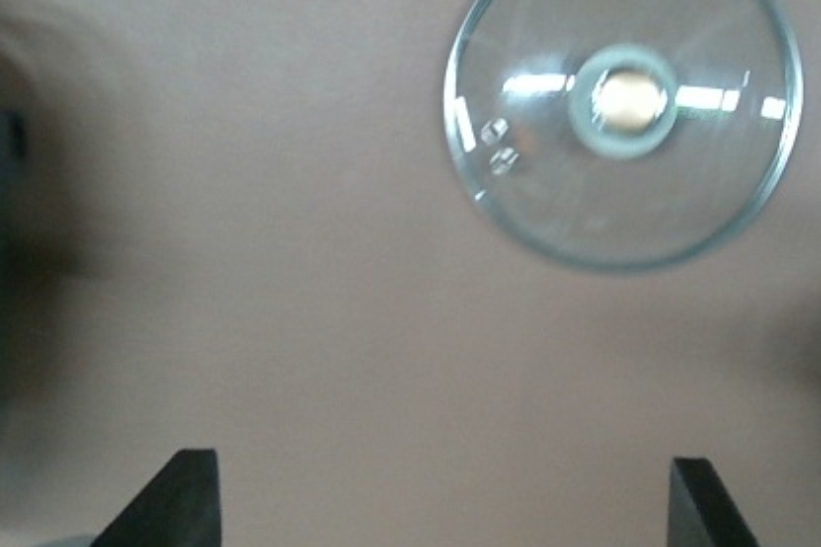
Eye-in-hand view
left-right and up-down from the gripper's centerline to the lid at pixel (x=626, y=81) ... right 4.0 inches, then up 4.6 inches
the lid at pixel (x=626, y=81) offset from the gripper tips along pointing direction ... 14.6 inches
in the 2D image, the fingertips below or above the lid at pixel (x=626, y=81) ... below
